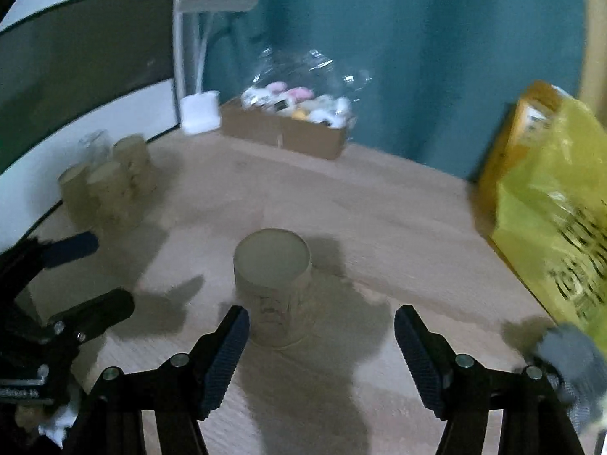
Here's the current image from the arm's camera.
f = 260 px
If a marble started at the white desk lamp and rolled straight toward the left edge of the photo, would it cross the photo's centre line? no
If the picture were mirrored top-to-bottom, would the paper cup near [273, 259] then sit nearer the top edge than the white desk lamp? yes
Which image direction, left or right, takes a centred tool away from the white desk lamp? right
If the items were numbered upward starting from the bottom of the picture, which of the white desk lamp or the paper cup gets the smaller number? the paper cup
